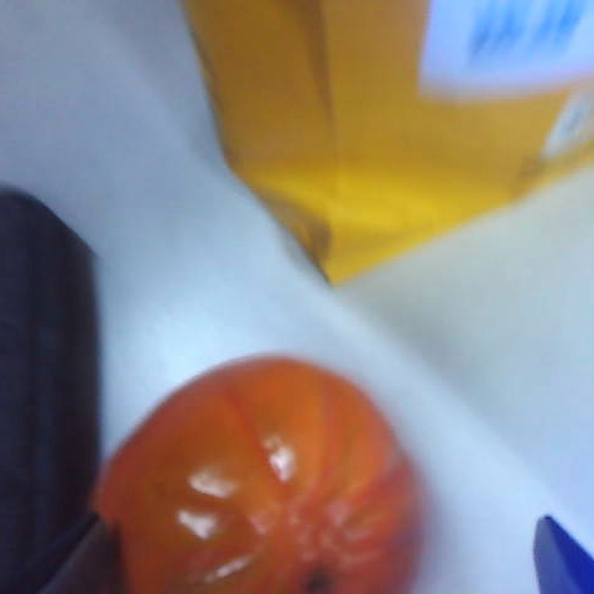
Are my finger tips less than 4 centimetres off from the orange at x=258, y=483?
yes
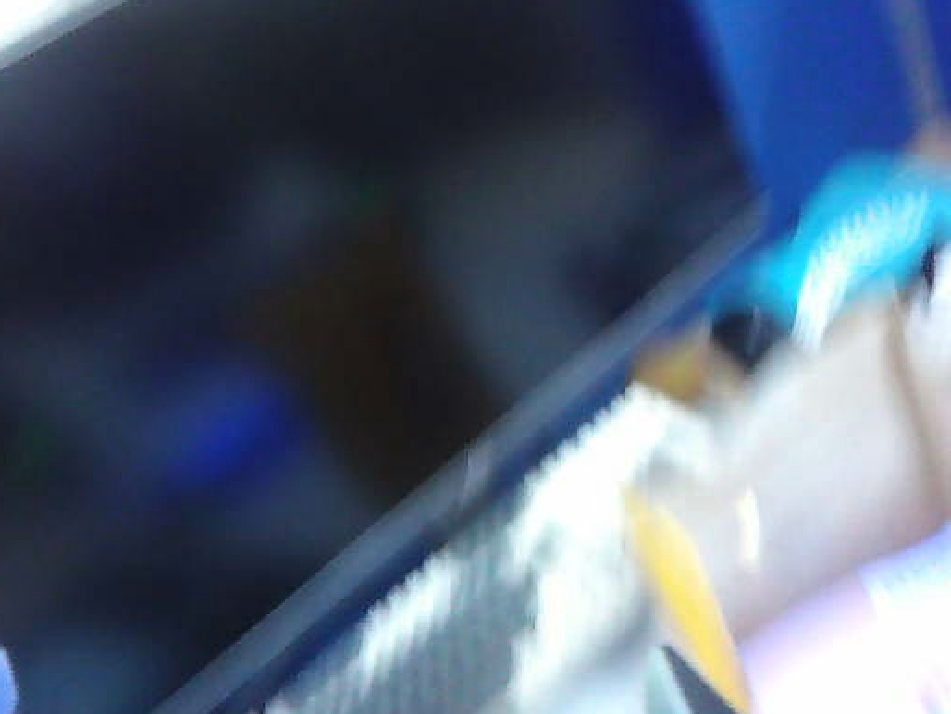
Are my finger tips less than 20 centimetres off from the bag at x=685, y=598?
no
